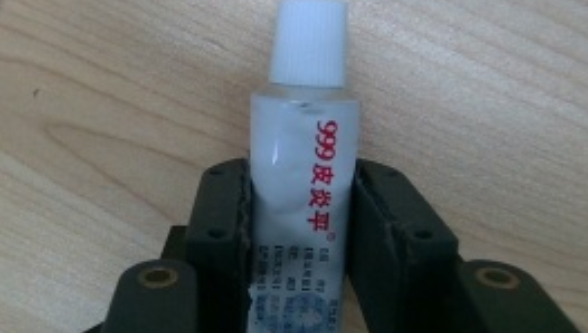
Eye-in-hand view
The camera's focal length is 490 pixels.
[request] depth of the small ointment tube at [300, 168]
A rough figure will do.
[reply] 0.08 m
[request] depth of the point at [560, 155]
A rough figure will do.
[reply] 0.12 m
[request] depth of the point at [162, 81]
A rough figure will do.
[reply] 0.11 m
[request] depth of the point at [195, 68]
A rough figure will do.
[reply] 0.11 m
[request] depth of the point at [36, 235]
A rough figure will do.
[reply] 0.12 m
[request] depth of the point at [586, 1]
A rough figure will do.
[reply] 0.11 m
